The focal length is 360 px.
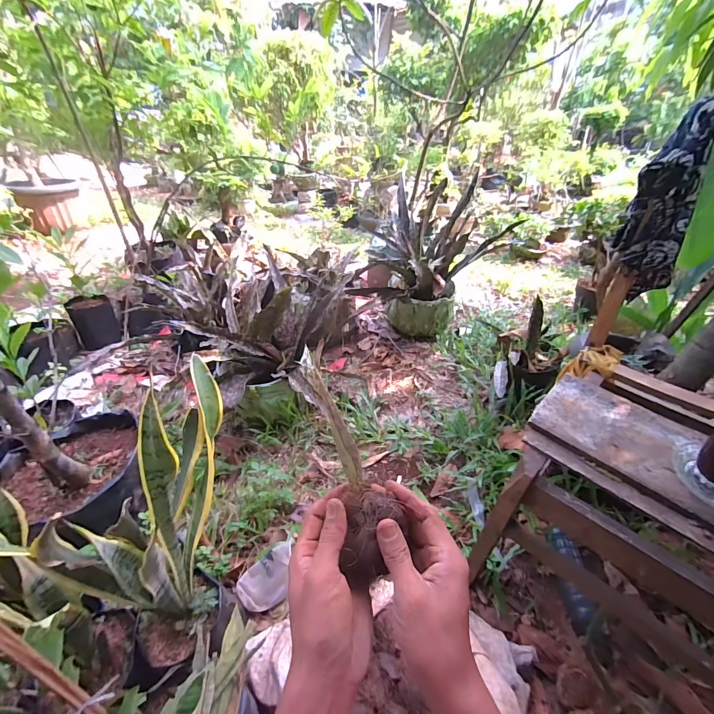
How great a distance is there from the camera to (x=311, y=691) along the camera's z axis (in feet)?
0.76

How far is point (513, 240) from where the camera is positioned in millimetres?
2579

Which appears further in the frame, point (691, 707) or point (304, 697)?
point (691, 707)

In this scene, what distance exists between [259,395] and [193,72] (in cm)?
167.9

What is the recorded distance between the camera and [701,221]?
89.7cm

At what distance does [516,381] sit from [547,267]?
5.899 feet

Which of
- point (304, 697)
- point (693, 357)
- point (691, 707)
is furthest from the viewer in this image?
point (693, 357)

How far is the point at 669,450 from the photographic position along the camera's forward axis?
0.53m

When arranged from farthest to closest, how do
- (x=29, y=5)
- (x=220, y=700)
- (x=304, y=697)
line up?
(x=29, y=5), (x=220, y=700), (x=304, y=697)

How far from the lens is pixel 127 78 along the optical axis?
1543 millimetres

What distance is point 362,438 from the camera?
1.13 meters

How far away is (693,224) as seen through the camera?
91.8 cm

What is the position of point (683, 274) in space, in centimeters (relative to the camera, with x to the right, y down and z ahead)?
(94.9, -23.9, 103.4)

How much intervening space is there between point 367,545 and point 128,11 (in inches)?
82.33

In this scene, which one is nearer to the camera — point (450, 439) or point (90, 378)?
point (450, 439)

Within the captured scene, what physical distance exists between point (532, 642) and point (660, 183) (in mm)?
870

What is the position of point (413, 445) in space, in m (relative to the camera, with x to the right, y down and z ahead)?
(0.182, 0.284, 1.125)

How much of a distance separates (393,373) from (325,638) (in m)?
1.24

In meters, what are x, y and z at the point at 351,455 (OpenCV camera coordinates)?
(-0.005, 0.086, 0.305)

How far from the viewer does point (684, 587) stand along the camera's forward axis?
45.2 cm

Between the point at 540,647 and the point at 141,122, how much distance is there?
2348 millimetres

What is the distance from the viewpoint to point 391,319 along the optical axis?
1661mm

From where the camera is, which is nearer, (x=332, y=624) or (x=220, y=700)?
(x=332, y=624)
